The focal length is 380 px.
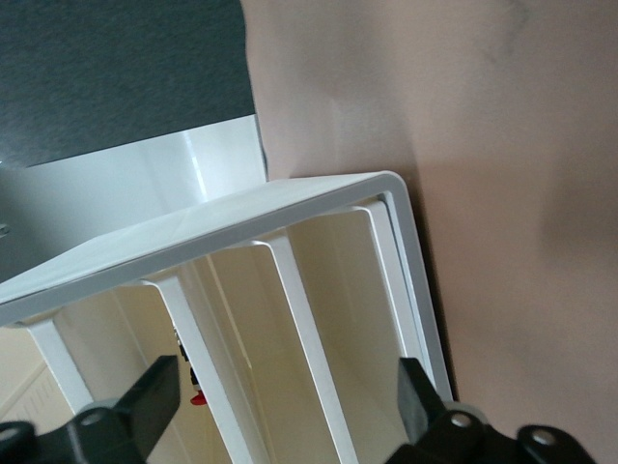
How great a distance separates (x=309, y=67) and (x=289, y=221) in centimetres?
20.6

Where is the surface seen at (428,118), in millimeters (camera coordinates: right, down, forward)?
(65, -66, 209)

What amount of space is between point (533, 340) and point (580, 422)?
0.039m

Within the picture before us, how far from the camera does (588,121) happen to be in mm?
127

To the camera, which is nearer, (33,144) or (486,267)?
(486,267)

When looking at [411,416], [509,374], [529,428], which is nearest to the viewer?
[529,428]

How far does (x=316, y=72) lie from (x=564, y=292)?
0.274 metres

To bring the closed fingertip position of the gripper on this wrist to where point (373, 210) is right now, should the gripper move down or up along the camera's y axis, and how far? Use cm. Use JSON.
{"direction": "up", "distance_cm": 7.9}

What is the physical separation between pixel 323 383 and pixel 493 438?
154 mm

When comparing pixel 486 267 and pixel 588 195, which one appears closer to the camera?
pixel 588 195

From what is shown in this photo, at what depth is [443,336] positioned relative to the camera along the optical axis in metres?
0.267

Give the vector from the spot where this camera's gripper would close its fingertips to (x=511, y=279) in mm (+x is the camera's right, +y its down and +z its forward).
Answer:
(109, -41, 21)

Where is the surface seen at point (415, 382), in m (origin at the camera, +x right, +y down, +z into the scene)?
(0.036, 0.051, 0.129)

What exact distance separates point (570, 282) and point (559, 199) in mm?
35

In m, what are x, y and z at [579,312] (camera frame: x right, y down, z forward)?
(0.110, 0.032, 0.153)

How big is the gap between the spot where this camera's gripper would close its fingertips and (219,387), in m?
0.084

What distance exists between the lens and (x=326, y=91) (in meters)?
0.330

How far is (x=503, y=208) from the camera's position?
0.176m

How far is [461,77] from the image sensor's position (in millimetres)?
177

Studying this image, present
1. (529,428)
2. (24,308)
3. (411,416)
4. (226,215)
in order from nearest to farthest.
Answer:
(529,428), (411,416), (24,308), (226,215)

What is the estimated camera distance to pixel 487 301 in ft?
0.684

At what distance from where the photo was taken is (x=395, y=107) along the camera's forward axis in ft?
0.778

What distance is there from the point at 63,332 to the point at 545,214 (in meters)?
0.244

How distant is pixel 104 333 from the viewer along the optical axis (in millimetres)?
255

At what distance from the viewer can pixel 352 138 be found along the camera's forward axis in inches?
12.20

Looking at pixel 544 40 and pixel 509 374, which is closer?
pixel 544 40

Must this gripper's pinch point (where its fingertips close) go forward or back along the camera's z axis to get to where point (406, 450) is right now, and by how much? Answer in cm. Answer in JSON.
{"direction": "back", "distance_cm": 7.7}
